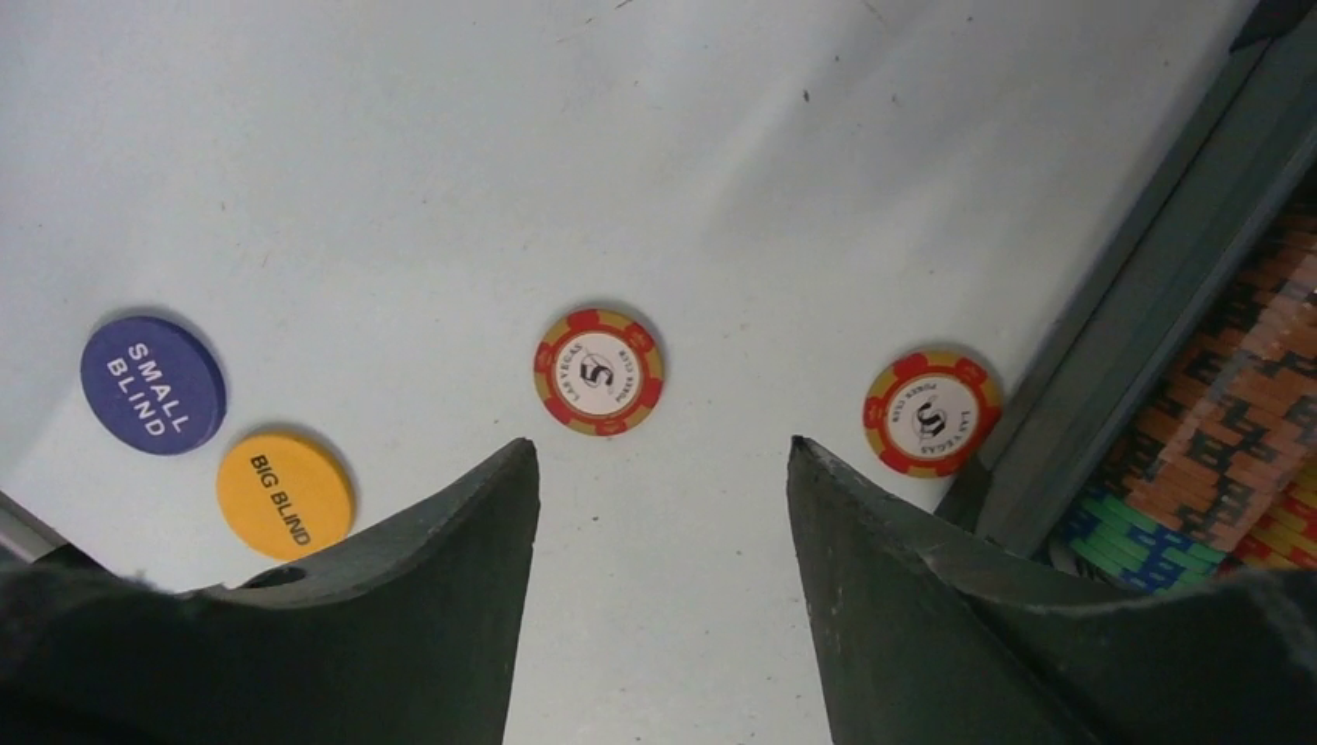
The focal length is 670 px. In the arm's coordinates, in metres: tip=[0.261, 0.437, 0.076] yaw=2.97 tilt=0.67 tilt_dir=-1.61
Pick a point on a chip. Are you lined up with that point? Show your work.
Chip: pixel (597, 356)
Going straight down, the gripper lands at: (682, 388)
Error right in the picture ≈ -0.026 m
Error up in the picture ≈ 0.010 m
Picture right, in the arm's axes = (cos(yaw), sin(yaw)) = (cos(2.97), sin(2.97)) = (-0.985, 0.171)
Picture up, in the arm's axes = (-sin(yaw), cos(yaw)) = (-0.171, -0.985)
Move = error right * picture right + error up * picture up = -0.026 * (-0.985, 0.171) + 0.010 * (-0.171, -0.985) = (0.024, -0.014) m
Goal = tip + move = (0.261, 0.437) + (0.024, -0.014) = (0.285, 0.423) m
Length of the move = sqrt(0.024^2 + (-0.014)^2) = 0.028 m
Lined up (within 0.02 m)? 0.028 >= 0.02, so no
